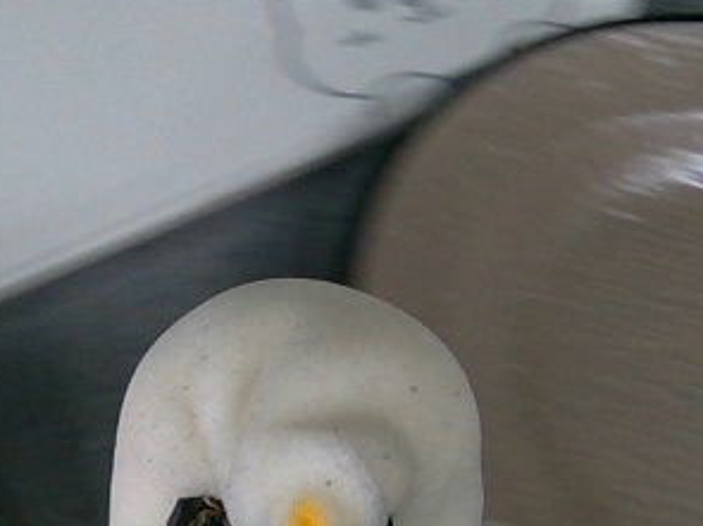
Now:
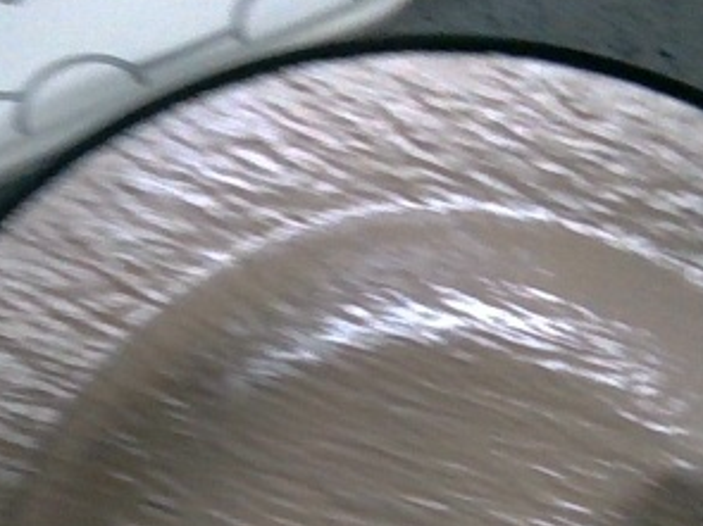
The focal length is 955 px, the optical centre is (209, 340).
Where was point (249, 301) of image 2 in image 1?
[570, 175]
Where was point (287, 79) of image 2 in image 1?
[586, 37]
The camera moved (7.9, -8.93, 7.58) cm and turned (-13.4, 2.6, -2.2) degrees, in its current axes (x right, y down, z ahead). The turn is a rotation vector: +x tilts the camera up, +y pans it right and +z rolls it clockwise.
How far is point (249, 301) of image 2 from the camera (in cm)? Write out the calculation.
Same point in image 1: (570, 175)
Lens distortion: small
Without the rotation = (570, 175) rotated by (13.4, -2.6, 2.2) degrees = (555, -50)
Parallax in y = -50 - 301 = -351 px
Pixels from centre = -50 - 340 = -390 px
Depth = (focal length * move down - pixels from centre * move ahead) / parallax = (955 * (-8.93) - (-390) * 7.58) / (-351) = (-8528.15 - (-2956.2)) / (-351) = -5571.95 / (-351) = 15.9 cm
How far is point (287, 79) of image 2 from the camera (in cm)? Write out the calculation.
Same point in image 1: (586, 37)
Lens distortion: small
Without the rotation = (586, 37) rotated by (13.4, -2.6, 2.2) degrees = (591, -209)
Parallax in x = 591 - 287 = 304 px
Pixels from centre = 591 - 209 = 382 px
Depth = (focal length * move right - pixels from centre * move ahead) / parallax = (955 * 7.9 - 382 * 7.58) / 304 = (7544.5 - 2895.56) / 304 = 4648.94 / 304 = 15.3 cm
